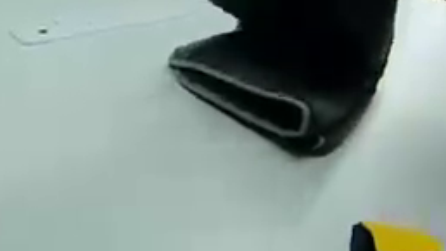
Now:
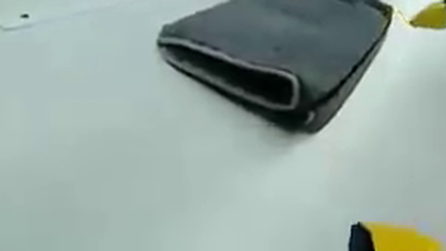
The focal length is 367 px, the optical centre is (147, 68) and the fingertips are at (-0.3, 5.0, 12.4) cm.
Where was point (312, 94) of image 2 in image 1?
[321, 120]
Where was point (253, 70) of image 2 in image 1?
[264, 96]
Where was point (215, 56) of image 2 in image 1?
[226, 80]
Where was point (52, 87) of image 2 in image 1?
[67, 104]
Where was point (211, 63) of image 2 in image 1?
[223, 87]
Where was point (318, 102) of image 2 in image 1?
[328, 129]
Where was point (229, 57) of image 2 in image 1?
[240, 83]
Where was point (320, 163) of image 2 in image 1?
[328, 188]
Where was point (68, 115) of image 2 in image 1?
[81, 132]
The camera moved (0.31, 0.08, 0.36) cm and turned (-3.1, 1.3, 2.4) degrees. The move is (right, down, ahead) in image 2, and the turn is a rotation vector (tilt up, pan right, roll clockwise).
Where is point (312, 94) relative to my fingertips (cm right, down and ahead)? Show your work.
In image 1: (321, 120)
Lens distortion: too large to triangulate
Estimated depth ≈ 24.9 cm
Right of the camera ≈ 12.0 cm
Down from the camera ≈ 1.9 cm
From the fingertips = (right, down, depth) - fingertips = (12.0, 1.9, 24.9) - (-0.3, 5.0, 12.4) = (12.3, -3.1, 12.5) cm
Between the fingers? no
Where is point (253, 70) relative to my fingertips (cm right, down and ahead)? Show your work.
In image 1: (264, 96)
Lens distortion: small
With the camera's turn undone = (264, 96) rotated by (3.1, -1.3, -2.4) degrees = (255, 71)
Disparity in x = 255 - 253 = 2 px, too small to triangulate
Estimated depth ≈ 27.3 cm
Right of the camera ≈ 8.1 cm
Down from the camera ≈ 0.1 cm
From the fingertips = (right, down, depth) - fingertips = (8.1, 0.1, 27.3) - (-0.3, 5.0, 12.4) = (8.4, -4.9, 14.9) cm
Between the fingers? no
